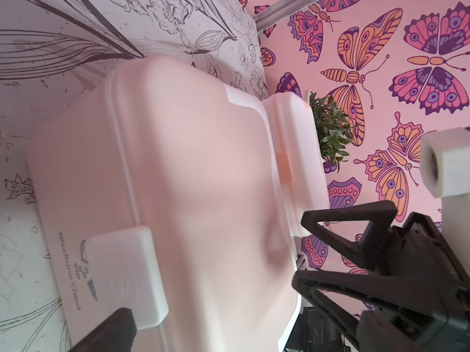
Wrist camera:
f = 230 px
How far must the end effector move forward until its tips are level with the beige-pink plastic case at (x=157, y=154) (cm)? ~4.8 cm.
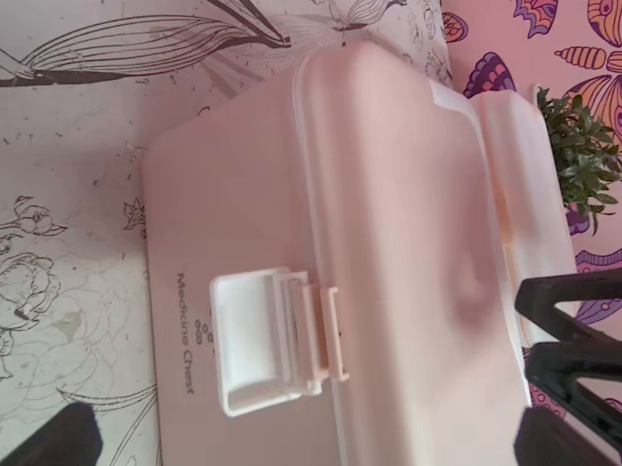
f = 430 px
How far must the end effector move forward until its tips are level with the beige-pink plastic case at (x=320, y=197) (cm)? ~8.2 cm.
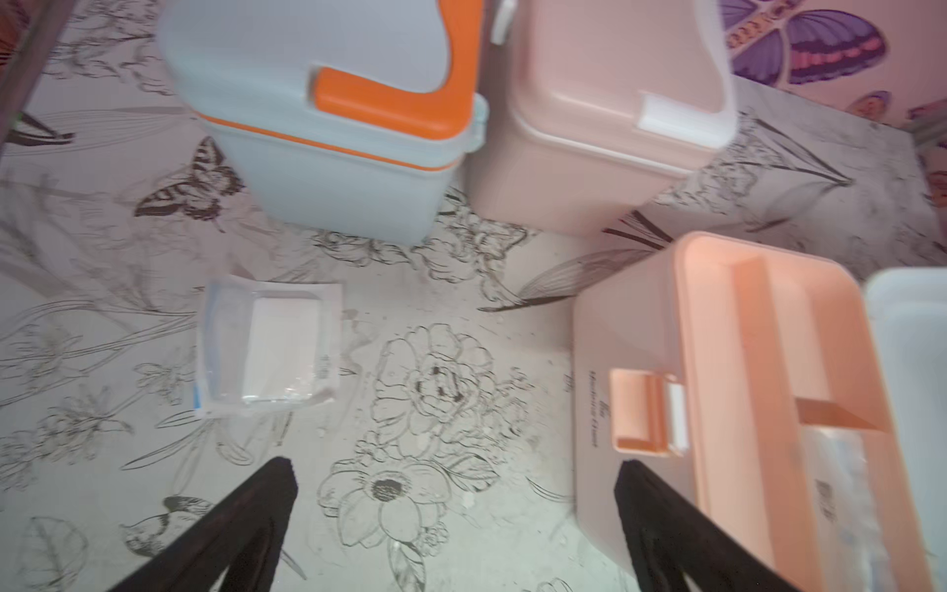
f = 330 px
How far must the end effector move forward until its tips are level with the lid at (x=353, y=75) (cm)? ~12.2 cm.
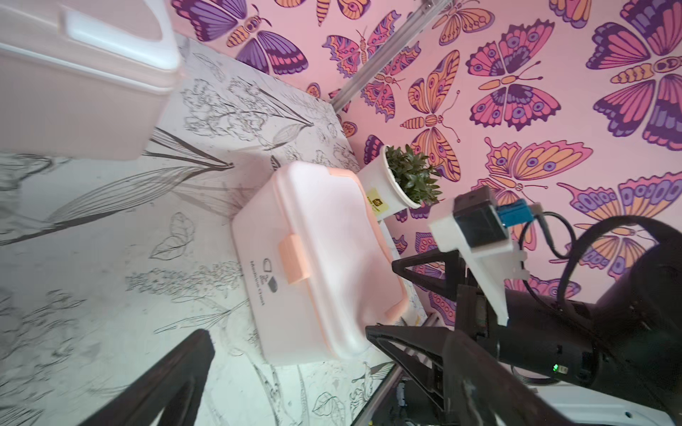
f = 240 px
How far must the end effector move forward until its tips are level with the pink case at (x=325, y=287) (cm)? ~11.7 cm.
